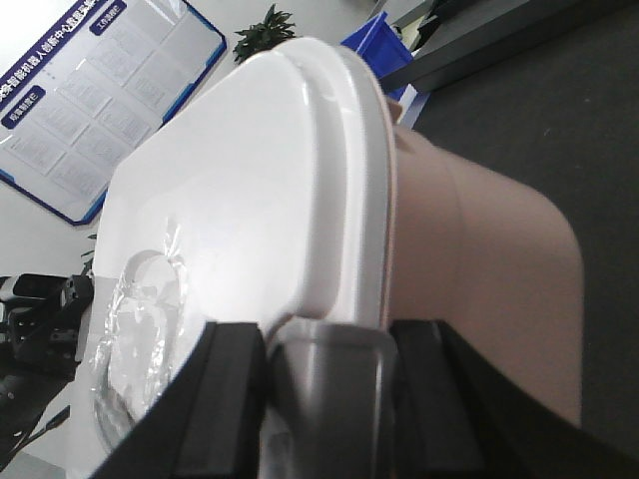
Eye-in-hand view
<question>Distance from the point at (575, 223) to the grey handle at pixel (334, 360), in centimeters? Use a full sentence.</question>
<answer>A string stretched from the grey handle at pixel (334, 360) to the point at (575, 223) would measure 49.1 cm.</answer>
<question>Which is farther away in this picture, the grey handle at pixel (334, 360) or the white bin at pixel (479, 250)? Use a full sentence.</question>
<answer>Of the grey handle at pixel (334, 360) and the white bin at pixel (479, 250), the camera is farther from the white bin.</answer>
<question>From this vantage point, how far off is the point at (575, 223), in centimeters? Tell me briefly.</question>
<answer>The depth of the point at (575, 223) is 51.4 cm.</answer>
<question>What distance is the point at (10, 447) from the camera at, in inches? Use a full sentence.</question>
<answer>In this image, the depth of the point at (10, 447) is roughly 17.6 in.</answer>
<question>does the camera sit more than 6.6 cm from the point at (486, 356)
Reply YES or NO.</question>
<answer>YES.</answer>
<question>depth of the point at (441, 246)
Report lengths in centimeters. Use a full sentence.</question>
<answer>Seen from the camera, the point at (441, 246) lies at a depth of 12.7 cm.</answer>
